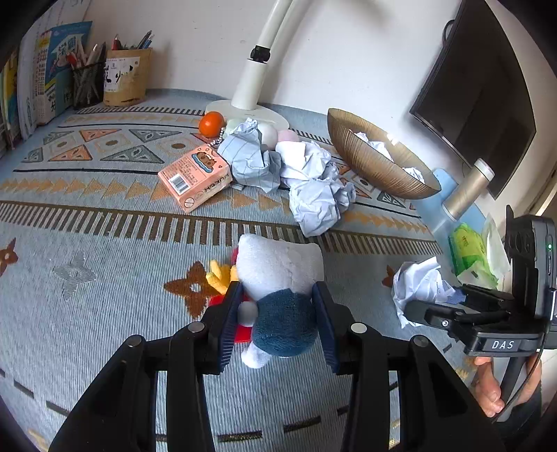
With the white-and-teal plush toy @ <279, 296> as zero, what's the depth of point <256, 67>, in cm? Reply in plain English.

The extra depth of point <256, 67> over the white-and-teal plush toy @ <279, 296> is 17.6 cm.

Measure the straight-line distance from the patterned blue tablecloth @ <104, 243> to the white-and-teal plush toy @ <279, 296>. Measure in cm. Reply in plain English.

The segment joining the patterned blue tablecloth @ <104, 243> and the white-and-teal plush toy @ <279, 296> has a length of 13.4 cm.

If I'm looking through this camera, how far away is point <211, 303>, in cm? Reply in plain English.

Relative to the camera, point <211, 303> sits at a depth of 12.8 cm.

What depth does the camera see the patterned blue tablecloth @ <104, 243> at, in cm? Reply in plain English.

From where the picture was taken, the patterned blue tablecloth @ <104, 243> is about 12.3 cm away.

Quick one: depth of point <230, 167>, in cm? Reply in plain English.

From the viewpoint of this photo, point <230, 167> is 17.9 cm away.

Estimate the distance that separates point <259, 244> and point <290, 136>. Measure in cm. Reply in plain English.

Straight-line distance, point <259, 244> to point <290, 136>: 21.1 cm.

